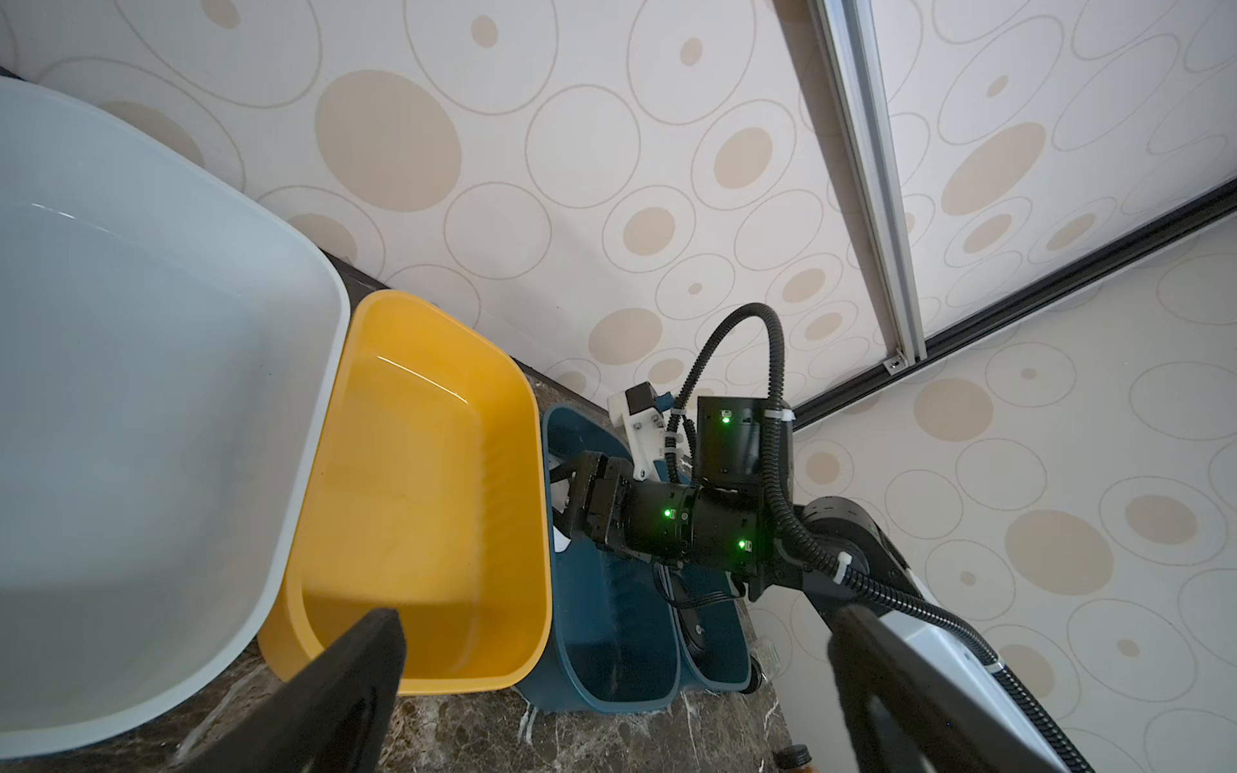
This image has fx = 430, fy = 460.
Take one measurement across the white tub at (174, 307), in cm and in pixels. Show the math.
Actual span ≈ 24.8 cm
Opposite edges: (174, 152), (174, 705)
Apparent span = 705 − 152 = 553 px
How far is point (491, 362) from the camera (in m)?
0.386
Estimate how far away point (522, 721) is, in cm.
31.1
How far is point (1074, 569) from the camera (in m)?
0.583
